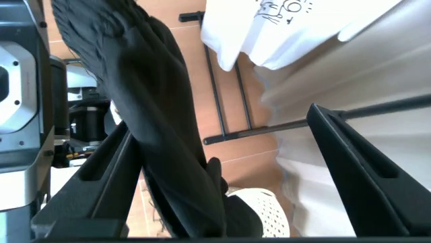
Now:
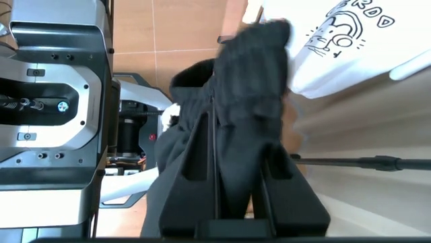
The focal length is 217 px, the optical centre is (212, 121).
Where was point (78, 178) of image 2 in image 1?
[20, 160]
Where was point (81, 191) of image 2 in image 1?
[24, 172]
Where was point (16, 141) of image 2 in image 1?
out of view
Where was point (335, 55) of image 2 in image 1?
[288, 21]
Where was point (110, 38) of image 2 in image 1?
[40, 11]
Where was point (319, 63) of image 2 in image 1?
[275, 32]
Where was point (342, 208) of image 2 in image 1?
[309, 170]
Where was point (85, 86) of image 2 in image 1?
[15, 63]
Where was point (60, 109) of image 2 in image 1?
out of view
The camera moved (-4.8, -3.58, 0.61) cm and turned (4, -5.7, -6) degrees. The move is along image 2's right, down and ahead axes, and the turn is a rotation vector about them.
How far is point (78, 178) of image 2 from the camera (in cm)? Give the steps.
In image 1: (20, 160)
Lens distortion: small
Without the rotation = (20, 160) rotated by (-4, 5.7, 6) degrees = (50, 154)
Disparity in x = 50 - 78 = -28 px
Pixels from centre = 50 - 212 = -162 px
Depth = (focal length * move right - pixels from centre * move ahead) / disparity = (217 * (-4.8) - (-162) * 0.61) / (-28) = (-1041.6 - (-98.82)) / (-28) = -942.78 / (-28) = 33.7 cm
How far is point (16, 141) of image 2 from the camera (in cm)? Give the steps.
In image 1: out of view, so can't triangulate
Depth by eye ≈ 32.1 cm
